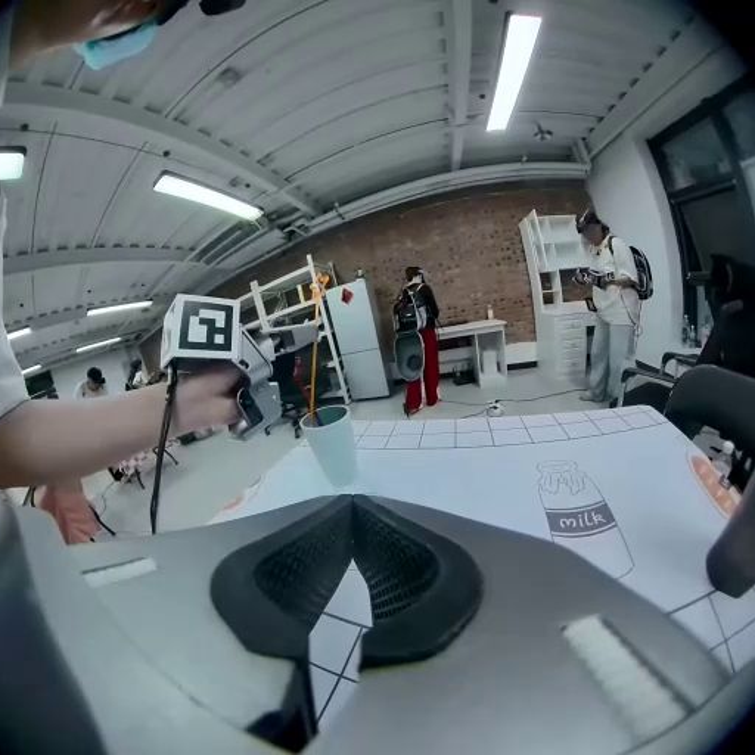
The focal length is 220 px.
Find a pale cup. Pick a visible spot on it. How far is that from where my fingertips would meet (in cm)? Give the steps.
Where the fingertips would meet: pixel (341, 487), depth ≈ 10.7 cm
Pale cup: pixel (329, 440), depth ≈ 32.5 cm
Forward = object depth - fingertip depth = 32.5 - 10.7 = 21.8 cm
Right of the fingertips ≈ -3.1 cm
Down from the fingertips ≈ 3.3 cm
Straight-line distance = sqrt(forward^2 + right^2 + down^2) = sqrt(21.8^2 + (-3.1)^2 + 3.3^2) = 22.3 cm
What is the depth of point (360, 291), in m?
2.568
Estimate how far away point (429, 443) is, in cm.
41.7
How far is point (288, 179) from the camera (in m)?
2.001
